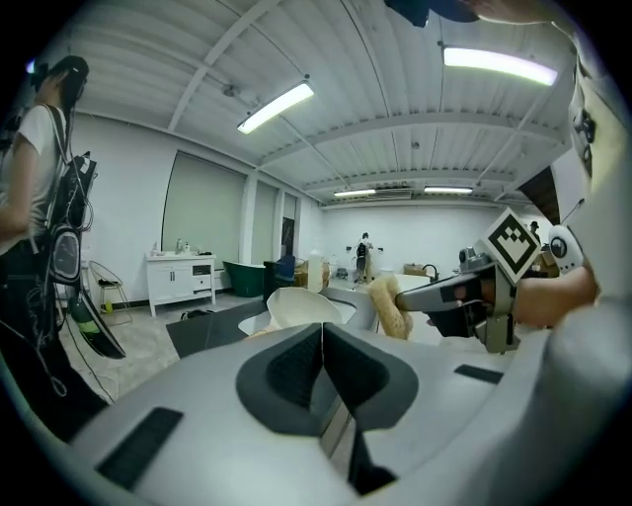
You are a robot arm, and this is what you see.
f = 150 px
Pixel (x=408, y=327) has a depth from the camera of 0.16 metres.
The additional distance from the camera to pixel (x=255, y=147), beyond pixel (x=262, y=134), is 0.36 metres.
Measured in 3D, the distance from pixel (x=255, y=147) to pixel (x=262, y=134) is 0.45 metres.
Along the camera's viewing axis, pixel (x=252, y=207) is 3.22 metres out.
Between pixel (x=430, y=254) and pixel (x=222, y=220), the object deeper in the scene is pixel (x=430, y=254).
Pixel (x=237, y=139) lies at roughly 2.22 metres from the camera.
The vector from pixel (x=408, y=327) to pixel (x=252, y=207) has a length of 3.66 metres.
